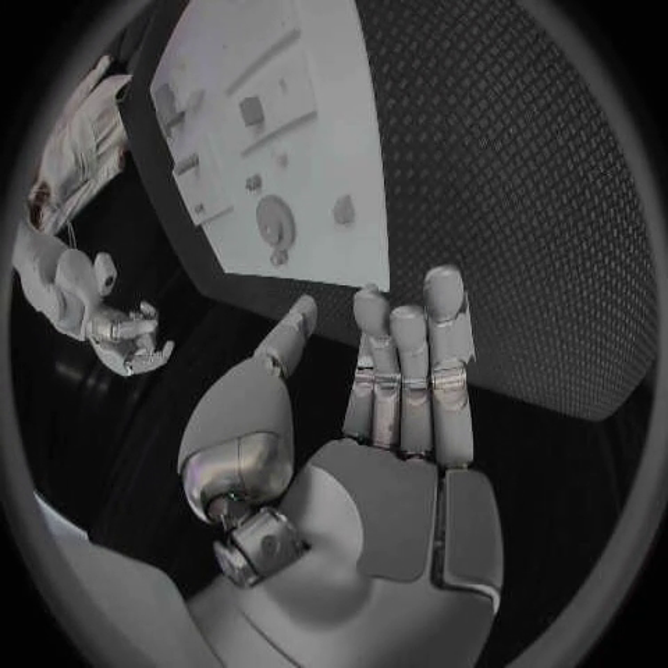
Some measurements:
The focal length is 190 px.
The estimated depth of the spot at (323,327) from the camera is 35.2 cm.
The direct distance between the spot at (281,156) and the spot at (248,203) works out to 10.4 cm.
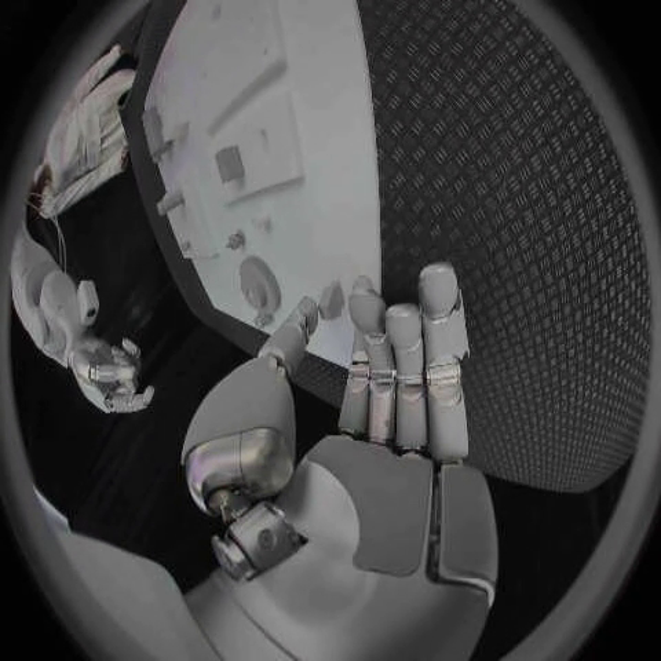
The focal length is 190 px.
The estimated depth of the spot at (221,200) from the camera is 16.8 cm.
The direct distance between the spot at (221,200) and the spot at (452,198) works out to 21.9 cm.
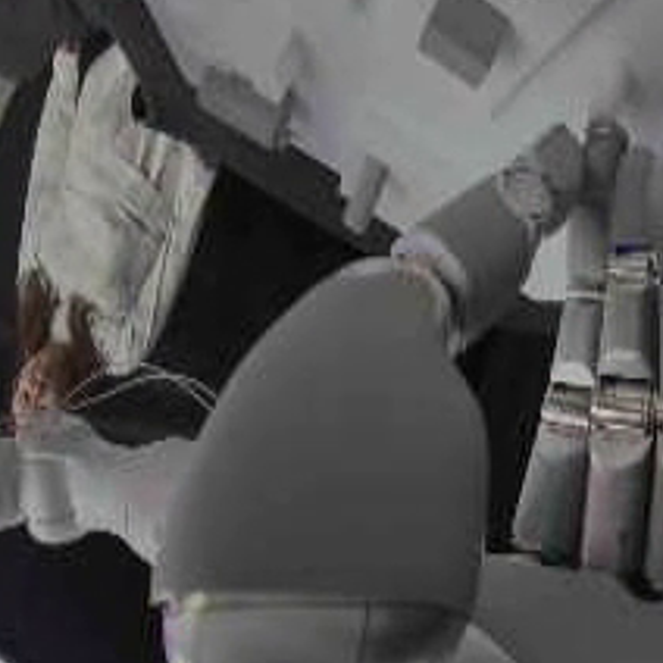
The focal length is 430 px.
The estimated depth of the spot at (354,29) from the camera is 16.9 cm.
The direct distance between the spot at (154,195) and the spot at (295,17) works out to 99.6 cm.
